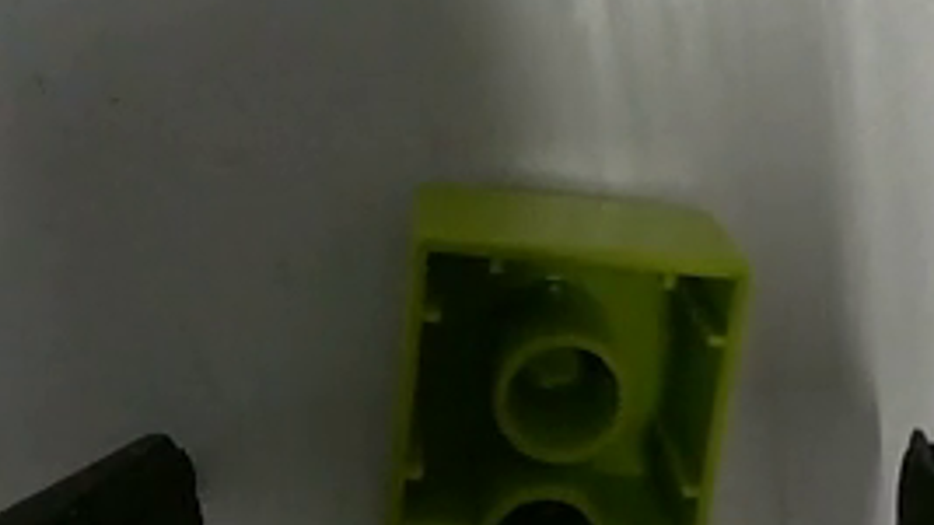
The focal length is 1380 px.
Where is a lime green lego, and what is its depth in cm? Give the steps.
Location: (575, 320)
Endpoints: (393, 494), (703, 524)
Size in the image = √((703 − 393)² + (524 − 494)²) = 311 px
Actual size ≈ 3.1 cm
Distance from the camera = focal length × actual size / size in the image = 1380 × 3.1 / 311 = 13.8 cm
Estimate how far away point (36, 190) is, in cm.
13.9
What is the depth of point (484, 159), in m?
0.144
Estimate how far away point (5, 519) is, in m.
0.115
